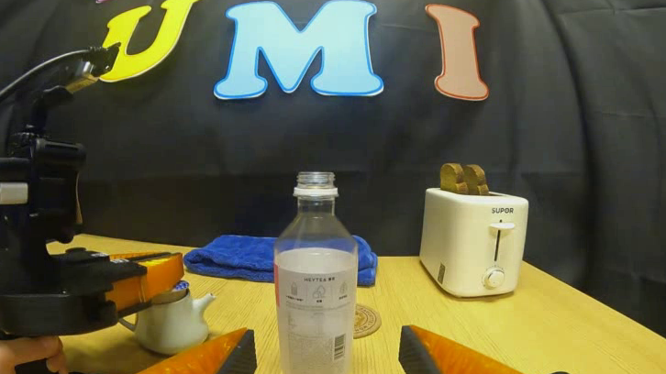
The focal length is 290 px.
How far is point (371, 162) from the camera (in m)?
0.600
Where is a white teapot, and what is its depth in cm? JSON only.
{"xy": [170, 327], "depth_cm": 22.5}
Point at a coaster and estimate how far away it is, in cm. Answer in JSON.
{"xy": [365, 316], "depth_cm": 33.6}
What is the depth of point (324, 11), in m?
0.559
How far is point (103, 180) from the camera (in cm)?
60.3
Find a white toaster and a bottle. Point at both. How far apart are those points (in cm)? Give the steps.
White toaster: at (475, 225), depth ≈ 35.0 cm
Bottle: at (316, 252), depth ≈ 17.9 cm
Difference across the image ≈ 20.5 cm
Depth difference = 35.0 - 17.9 = 17.1 cm
Total distance = √(difference across the image² + depth difference²) = √(20.5² + 17.1²) = 26.7 cm
